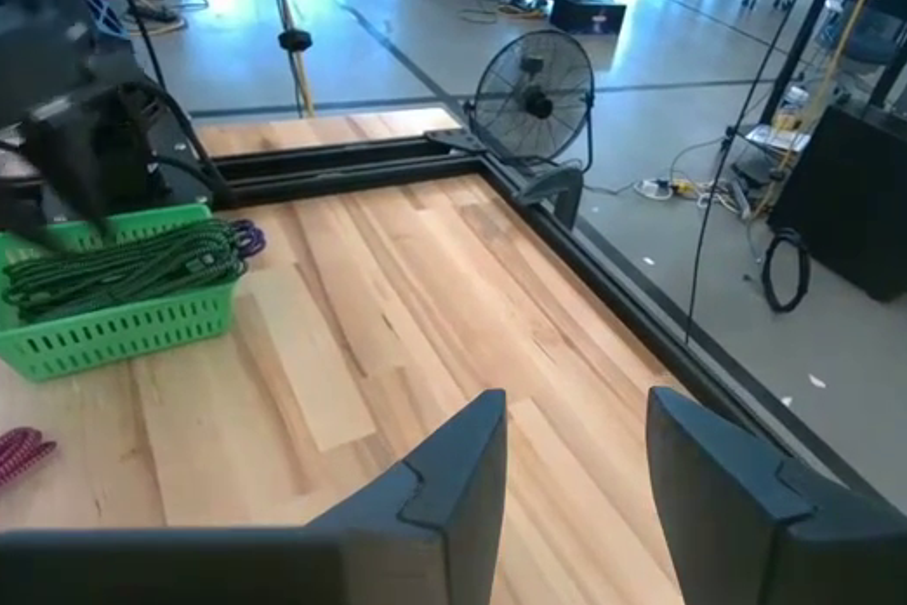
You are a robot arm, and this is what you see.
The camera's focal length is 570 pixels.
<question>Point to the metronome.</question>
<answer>can't see any metronome</answer>
